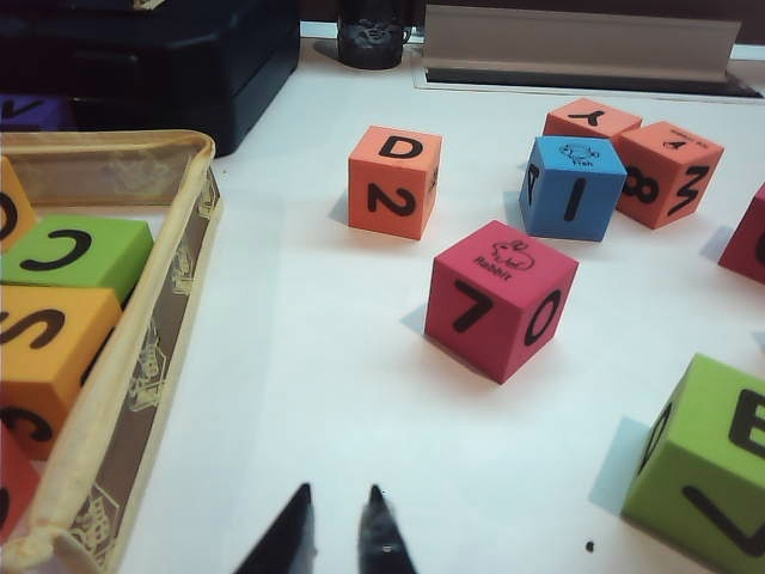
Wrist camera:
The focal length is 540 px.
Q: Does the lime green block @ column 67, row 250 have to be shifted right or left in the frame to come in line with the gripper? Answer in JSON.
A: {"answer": "right"}
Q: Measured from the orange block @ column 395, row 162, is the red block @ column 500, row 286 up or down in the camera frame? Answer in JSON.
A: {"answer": "down"}
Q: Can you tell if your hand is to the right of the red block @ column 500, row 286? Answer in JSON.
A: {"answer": false}
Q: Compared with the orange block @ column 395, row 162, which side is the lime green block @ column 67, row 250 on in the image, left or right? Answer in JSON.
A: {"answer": "left"}
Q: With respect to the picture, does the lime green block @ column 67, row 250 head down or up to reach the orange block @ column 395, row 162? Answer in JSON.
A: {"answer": "up"}
